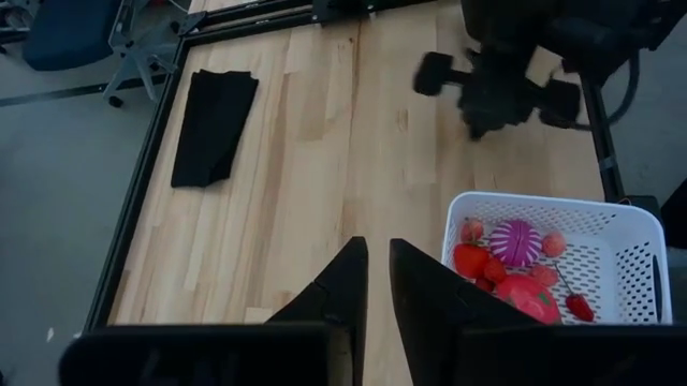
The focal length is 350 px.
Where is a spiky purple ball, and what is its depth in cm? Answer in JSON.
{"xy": [513, 237], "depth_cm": 39.7}
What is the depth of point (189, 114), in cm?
65.6
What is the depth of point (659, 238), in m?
0.323
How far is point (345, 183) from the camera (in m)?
0.535
